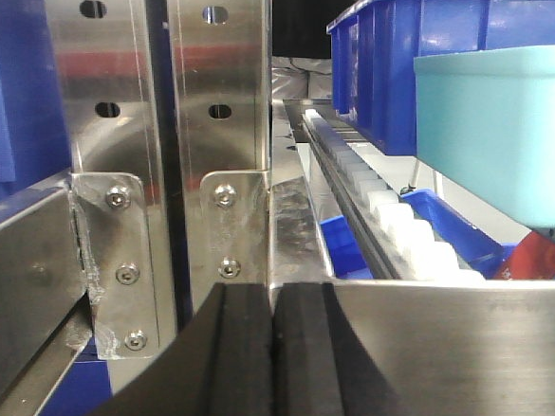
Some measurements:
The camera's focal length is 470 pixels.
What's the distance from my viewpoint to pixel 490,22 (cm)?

That's 44.0 cm.

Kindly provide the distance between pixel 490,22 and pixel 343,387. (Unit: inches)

Just about 18.0 in.

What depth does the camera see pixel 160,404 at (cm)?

About 7.0 cm.

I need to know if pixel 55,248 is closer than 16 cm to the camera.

No.

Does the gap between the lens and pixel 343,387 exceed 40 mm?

Yes.

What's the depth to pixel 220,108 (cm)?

Approximately 25.1 cm.

